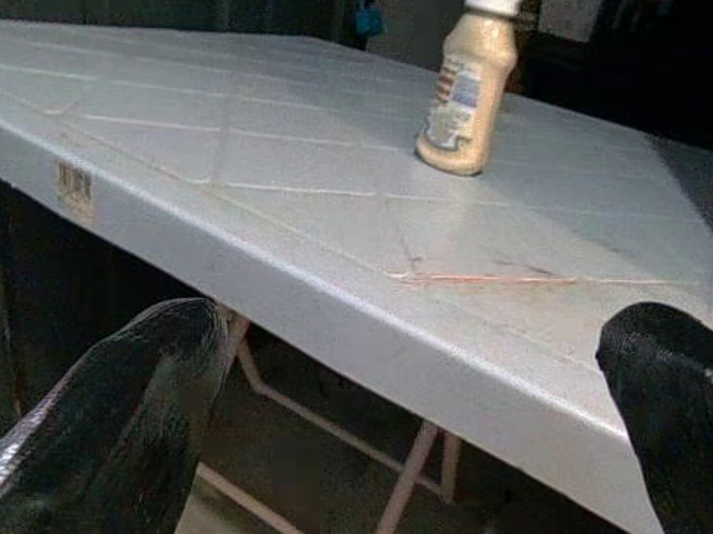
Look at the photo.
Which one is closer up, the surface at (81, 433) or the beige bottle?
the surface at (81, 433)
